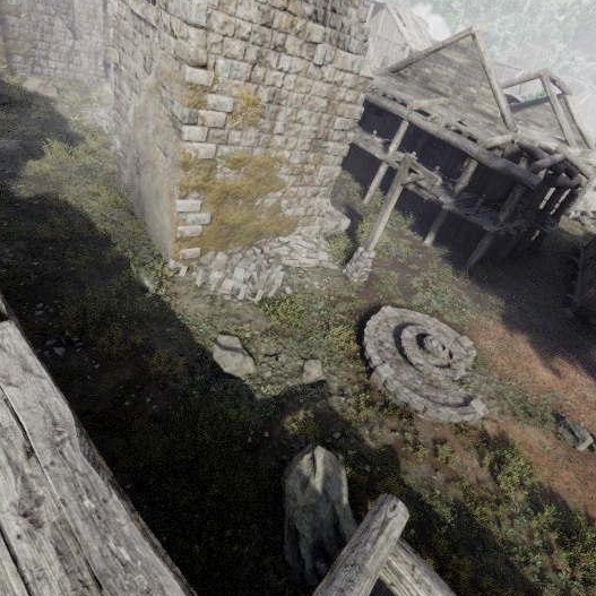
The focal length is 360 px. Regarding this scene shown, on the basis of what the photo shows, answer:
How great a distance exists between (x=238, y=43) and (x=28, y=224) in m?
8.25

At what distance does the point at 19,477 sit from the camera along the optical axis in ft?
11.2

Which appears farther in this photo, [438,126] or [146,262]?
[438,126]

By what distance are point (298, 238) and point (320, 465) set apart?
363 inches

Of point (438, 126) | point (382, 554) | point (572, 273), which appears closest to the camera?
point (382, 554)

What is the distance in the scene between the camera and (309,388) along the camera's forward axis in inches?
368

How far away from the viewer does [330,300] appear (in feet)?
40.7

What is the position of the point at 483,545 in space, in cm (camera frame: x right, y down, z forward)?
(378, 504, 723)

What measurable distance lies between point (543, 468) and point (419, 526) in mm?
4166

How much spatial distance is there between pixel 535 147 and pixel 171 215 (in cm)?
1572

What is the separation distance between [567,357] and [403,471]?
9205mm

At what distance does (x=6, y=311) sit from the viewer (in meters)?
4.81

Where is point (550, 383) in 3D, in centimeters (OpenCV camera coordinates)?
(839, 286, 1165)

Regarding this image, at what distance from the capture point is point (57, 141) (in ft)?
53.0

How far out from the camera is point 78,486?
3.39 meters

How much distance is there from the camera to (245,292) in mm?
11713

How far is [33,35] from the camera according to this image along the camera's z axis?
22.3 meters

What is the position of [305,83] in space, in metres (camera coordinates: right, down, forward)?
(0.24, -6.13, 10.25)

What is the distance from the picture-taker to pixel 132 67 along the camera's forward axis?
1110 cm

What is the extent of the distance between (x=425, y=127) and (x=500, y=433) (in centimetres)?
1390

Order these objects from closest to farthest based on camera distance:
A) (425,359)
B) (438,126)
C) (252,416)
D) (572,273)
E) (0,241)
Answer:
(252,416)
(425,359)
(0,241)
(438,126)
(572,273)

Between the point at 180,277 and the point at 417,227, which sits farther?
the point at 417,227

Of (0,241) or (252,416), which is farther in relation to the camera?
(0,241)
